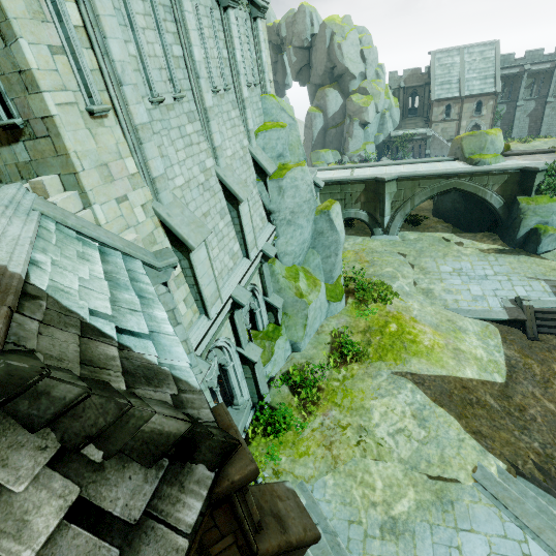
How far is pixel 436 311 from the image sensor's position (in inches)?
692

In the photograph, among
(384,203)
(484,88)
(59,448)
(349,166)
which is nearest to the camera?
(59,448)

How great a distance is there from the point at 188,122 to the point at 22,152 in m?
4.36

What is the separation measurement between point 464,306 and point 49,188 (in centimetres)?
1902

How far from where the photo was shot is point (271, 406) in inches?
535

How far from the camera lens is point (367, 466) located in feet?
38.0

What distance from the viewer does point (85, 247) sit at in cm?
523

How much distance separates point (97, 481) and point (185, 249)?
6.52 m

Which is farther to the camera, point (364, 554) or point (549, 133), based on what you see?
point (549, 133)

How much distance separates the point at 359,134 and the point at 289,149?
3829 cm

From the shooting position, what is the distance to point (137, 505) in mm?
2169

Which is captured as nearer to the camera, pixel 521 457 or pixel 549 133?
pixel 521 457

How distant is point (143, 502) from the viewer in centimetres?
219

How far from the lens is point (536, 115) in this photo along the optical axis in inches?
1915

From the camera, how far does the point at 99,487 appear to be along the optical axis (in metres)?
2.12

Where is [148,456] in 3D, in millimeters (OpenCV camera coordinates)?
(-916, 1260, 2353)

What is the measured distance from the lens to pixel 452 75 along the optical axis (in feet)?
153

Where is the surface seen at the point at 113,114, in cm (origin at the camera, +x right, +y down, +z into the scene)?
(-335, -334, 677)

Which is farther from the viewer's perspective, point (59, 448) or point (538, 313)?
point (538, 313)

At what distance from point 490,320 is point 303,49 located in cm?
5246

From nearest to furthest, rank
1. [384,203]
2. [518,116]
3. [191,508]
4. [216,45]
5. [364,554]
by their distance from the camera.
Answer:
[191,508] → [364,554] → [216,45] → [384,203] → [518,116]

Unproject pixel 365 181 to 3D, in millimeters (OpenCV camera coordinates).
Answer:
(6527, -7220, 24586)

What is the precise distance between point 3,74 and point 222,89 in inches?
279
